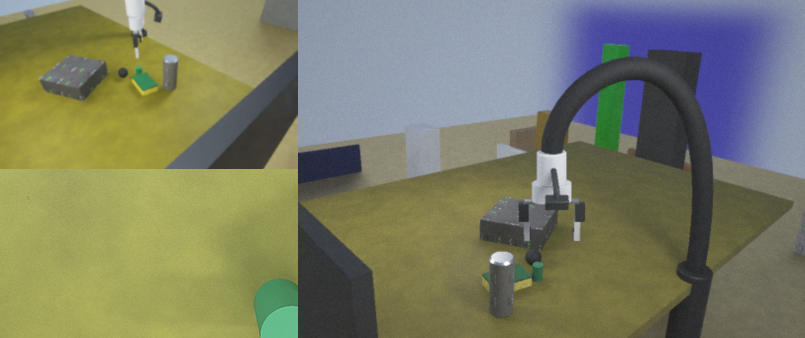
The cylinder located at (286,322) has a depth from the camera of 19.2cm.
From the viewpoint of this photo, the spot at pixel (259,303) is 21.5cm away.
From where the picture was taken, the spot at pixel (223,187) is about 22.3cm away.
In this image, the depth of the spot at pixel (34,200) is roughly 23.9cm.
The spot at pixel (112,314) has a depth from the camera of 24.7cm.
